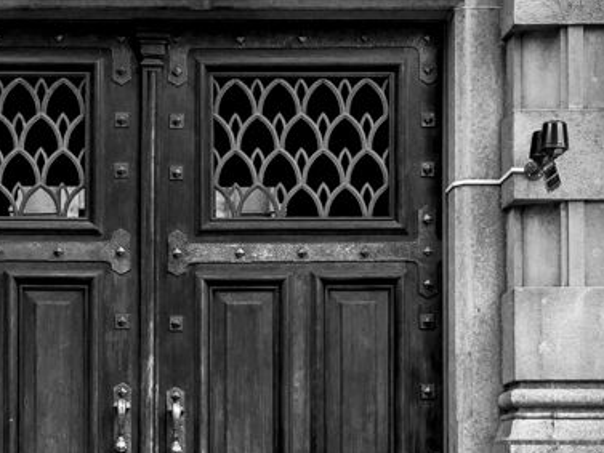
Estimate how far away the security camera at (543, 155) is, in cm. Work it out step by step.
Opposite edges: (562, 120), (547, 191)
True size ≈ 34.7 cm
Size in the image = √((562 - 547)² + (191 - 120)²) = 73 px
Focal length ≈ 1760 px
Distance = focal length × true size / size in the image = 1760 × 34.7 / 73 = 836.6 cm
